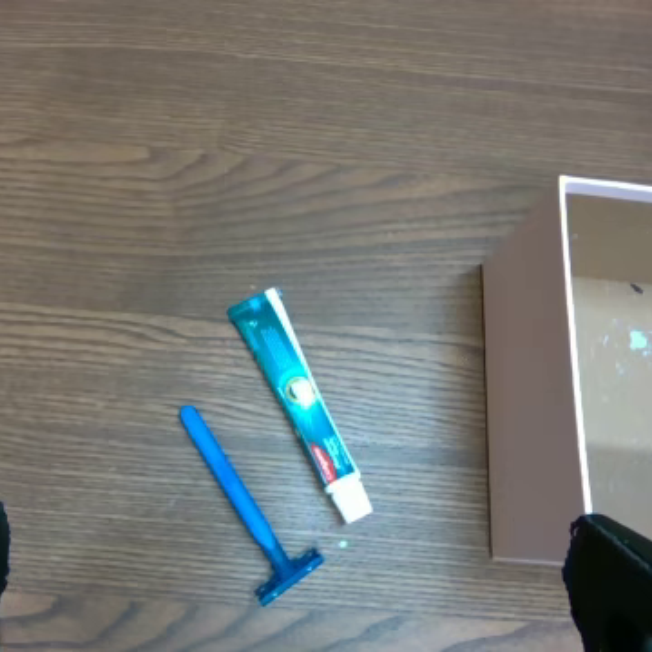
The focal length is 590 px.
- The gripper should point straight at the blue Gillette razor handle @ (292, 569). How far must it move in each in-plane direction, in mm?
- Right by 5 millimetres / down by 177 millimetres.
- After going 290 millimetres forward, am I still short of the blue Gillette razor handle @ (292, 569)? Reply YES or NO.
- NO.
